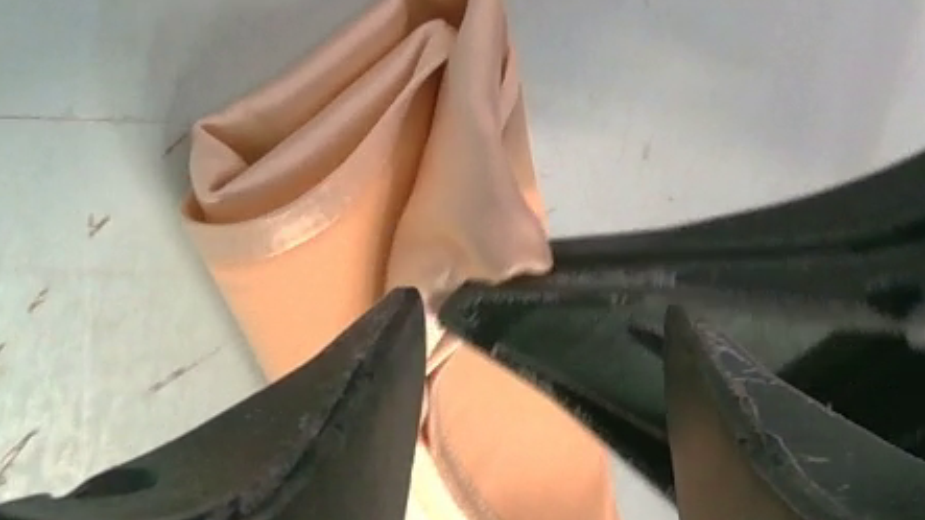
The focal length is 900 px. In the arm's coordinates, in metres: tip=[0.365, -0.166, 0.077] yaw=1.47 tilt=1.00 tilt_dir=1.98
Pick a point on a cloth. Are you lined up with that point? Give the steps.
Cloth: at (362, 166)
Going straight down, the gripper lands at: (367, 252)
Offset right in the image: about 0.001 m
Offset up in the image: about 0.017 m
Image right, in the arm's axes = (cos(yaw), sin(yaw)) = (cos(1.47), sin(1.47)) = (0.101, 0.995)
Image up, in the arm's axes = (-sin(yaw), cos(yaw)) = (-0.995, 0.101)
Move = offset right * image right + offset up * image up = 0.001 * (0.101, 0.995) + 0.017 * (-0.995, 0.101) = (-0.017, 0.003) m
Goal = tip + move = (0.365, -0.166) + (-0.017, 0.003) = (0.348, -0.163) m
Length of the move = sqrt((-0.017)^2 + 0.003^2) = 0.017 m
Lined up (within 0.02 m)? 0.017 < 0.02, so yes
